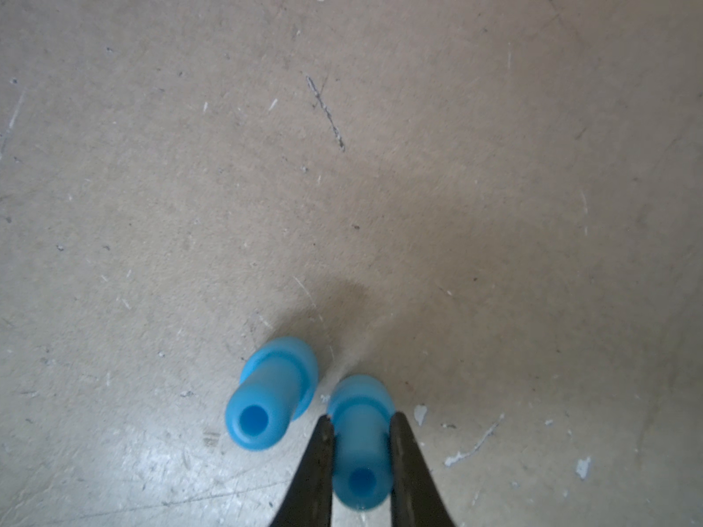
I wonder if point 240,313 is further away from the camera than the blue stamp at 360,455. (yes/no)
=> Yes.
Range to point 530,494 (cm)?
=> 12.0 centimeters.
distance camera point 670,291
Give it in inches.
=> 4.9 inches.
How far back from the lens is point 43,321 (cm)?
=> 11.6 centimeters.
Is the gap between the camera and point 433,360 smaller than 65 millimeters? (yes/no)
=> No.
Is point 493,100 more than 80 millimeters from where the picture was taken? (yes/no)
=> Yes.
